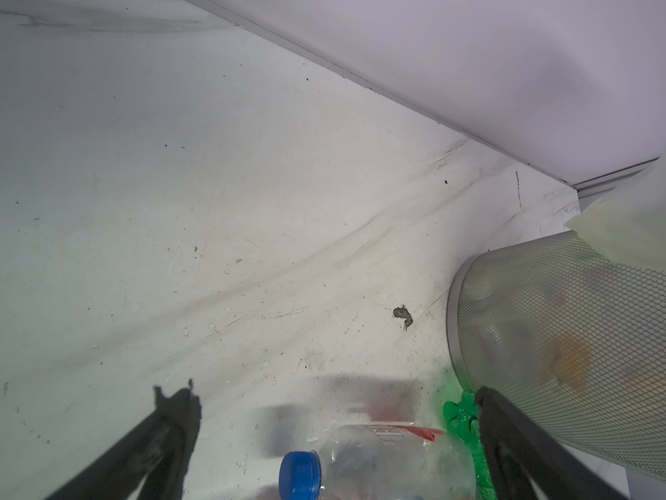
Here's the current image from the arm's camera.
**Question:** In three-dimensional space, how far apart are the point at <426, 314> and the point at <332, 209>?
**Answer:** 171 millimeters.

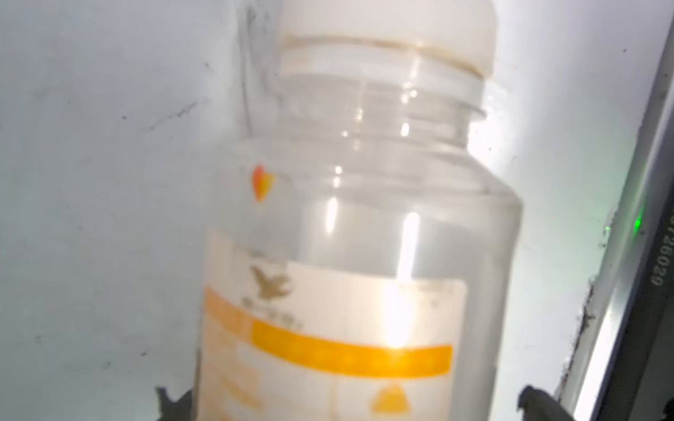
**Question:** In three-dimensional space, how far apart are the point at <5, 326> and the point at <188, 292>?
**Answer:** 46 millimeters.

